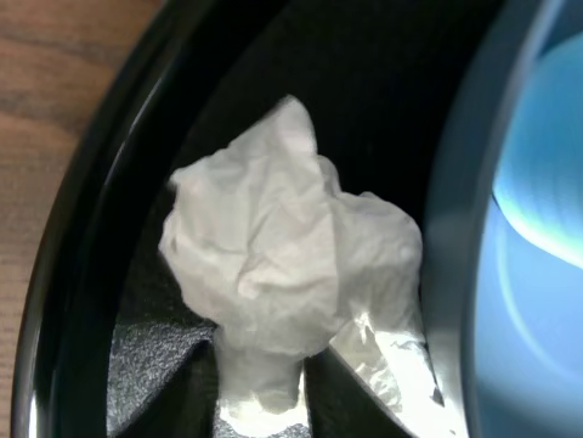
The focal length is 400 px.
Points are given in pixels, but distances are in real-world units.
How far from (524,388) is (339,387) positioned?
0.091 meters

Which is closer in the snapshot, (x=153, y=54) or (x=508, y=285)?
(x=153, y=54)

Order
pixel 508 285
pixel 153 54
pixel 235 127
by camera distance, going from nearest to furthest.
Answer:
1. pixel 153 54
2. pixel 235 127
3. pixel 508 285

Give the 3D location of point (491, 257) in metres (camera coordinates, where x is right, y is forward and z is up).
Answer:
(0.056, 0.116, -0.011)

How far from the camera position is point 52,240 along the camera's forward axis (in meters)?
0.080

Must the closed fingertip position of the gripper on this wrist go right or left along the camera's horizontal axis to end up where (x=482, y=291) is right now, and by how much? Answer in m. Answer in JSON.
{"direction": "right", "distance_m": 0.062}

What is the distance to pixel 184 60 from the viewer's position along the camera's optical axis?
0.271 feet

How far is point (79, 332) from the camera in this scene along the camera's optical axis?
9.0 cm

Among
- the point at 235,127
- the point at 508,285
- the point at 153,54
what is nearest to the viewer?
the point at 153,54

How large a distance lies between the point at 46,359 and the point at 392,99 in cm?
10.4

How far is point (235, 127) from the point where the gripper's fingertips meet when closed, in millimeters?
57

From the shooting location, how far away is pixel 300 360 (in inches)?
3.31

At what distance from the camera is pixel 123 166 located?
0.273ft

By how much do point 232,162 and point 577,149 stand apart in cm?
6.9

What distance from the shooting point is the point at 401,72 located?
0.105 m

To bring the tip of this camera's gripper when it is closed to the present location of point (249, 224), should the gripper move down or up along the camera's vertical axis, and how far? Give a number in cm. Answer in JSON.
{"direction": "up", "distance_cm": 3.3}

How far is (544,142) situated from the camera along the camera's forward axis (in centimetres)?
8.8

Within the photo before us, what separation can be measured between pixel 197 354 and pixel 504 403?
0.320 ft

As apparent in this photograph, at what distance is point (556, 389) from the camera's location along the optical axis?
0.133 metres

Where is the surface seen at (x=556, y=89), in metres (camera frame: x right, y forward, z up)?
(0.055, 0.086, 0.027)

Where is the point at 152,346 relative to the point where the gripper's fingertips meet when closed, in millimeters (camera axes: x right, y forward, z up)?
(-30, 10, -1)

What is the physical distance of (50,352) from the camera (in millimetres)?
82

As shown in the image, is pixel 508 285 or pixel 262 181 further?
pixel 508 285

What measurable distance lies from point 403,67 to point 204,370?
0.088m

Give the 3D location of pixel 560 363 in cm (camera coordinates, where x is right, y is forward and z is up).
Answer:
(8.6, 13.3, -4.6)

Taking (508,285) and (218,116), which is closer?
(218,116)
